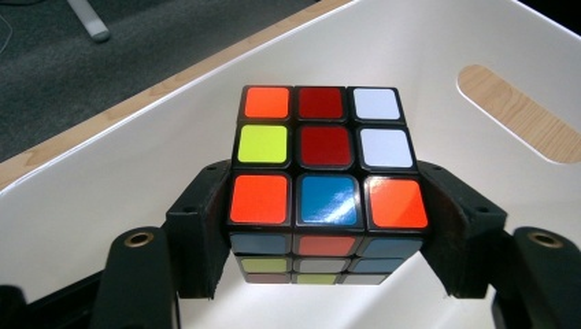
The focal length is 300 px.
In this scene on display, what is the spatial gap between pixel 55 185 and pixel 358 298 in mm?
200

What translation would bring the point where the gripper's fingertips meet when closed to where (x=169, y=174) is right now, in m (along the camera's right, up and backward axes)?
(-0.069, 0.001, -0.031)

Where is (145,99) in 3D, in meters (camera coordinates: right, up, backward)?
(-0.144, 0.065, -0.297)

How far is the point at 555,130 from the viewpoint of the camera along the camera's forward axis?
305mm

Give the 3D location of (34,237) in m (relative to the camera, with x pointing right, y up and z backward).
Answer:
(-0.092, -0.027, -0.107)

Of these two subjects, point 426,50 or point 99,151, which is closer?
point 99,151

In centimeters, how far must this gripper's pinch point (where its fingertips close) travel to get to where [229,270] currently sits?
14.3

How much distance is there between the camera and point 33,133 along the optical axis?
967 mm

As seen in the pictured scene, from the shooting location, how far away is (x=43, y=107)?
1015 mm

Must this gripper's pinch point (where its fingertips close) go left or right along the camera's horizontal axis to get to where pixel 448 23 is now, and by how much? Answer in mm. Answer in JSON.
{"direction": "right", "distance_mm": 87}

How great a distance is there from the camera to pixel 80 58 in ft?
3.694

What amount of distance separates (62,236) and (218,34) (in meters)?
1.261

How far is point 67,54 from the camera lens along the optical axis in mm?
1132

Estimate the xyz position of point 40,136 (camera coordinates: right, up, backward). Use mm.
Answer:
(-815, 91, -963)

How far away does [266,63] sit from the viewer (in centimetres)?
13.7

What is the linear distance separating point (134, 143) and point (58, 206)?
0.035m

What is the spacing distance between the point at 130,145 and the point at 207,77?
0.041 m

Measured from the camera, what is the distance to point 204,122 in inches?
5.34

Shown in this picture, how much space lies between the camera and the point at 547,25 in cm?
14.7

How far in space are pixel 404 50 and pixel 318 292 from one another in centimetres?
18.3

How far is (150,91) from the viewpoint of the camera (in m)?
0.304

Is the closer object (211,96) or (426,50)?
(211,96)

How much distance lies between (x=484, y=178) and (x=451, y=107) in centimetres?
6.0

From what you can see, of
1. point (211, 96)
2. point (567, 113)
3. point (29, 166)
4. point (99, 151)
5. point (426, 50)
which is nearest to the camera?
point (99, 151)

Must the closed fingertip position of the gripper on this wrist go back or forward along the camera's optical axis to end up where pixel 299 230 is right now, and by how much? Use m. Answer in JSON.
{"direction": "back", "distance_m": 0.033}

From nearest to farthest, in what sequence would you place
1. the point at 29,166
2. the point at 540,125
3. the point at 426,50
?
the point at 426,50, the point at 29,166, the point at 540,125

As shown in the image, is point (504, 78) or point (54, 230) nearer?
point (54, 230)
